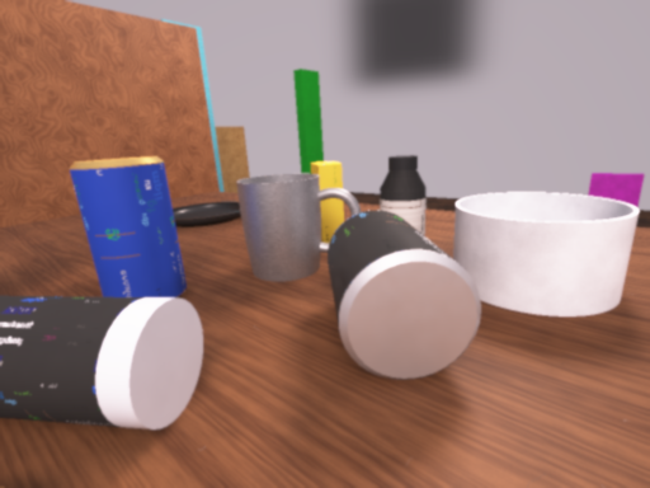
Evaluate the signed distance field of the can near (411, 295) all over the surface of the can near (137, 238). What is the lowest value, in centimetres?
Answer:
13.2
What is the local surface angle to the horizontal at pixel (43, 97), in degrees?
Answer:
90
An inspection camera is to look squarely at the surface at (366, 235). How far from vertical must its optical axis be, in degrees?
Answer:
24
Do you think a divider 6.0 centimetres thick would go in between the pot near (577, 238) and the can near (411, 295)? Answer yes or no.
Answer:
no
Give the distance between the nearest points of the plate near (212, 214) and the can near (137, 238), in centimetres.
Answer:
23.0
